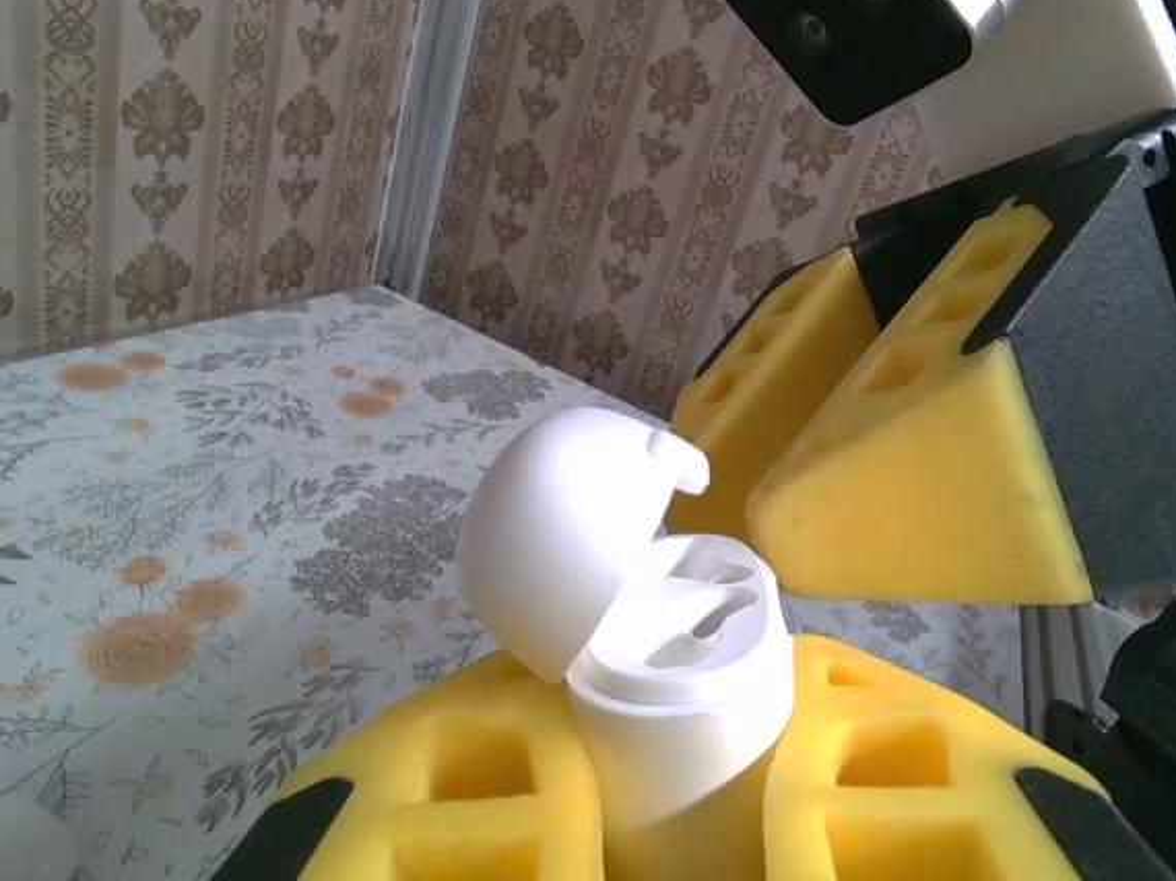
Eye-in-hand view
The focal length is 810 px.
**How wide must the gripper open to fit around the lid located at (566, 510) (cm)? Reply in plain English.**
The lid located at (566, 510) is roughly 1.6 cm across.

**Compute the real length of the lid located at (566, 510). Measure in cm. Reply in plain English.**
The maximum extent of the lid located at (566, 510) is roughly 2.5 cm.

